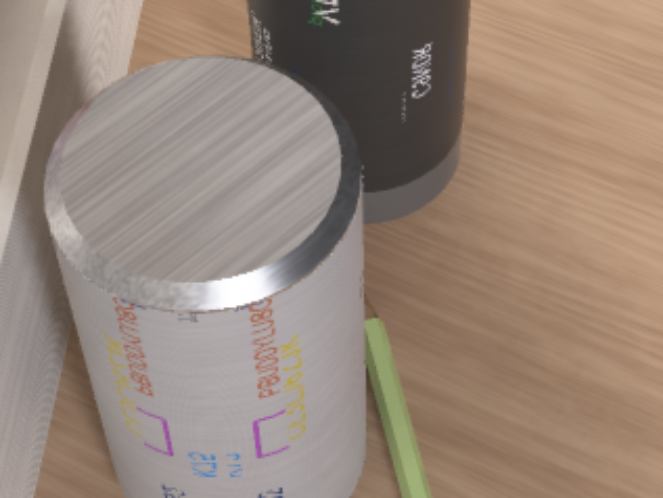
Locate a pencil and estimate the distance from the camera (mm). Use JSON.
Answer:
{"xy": [413, 478], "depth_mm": 449}

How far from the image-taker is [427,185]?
49.8 centimetres

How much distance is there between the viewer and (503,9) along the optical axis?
546mm

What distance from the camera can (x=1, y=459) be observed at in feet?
1.376

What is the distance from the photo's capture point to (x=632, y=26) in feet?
1.775

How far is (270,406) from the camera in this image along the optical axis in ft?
1.254

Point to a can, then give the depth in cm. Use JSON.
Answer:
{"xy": [218, 296], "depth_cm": 34.6}
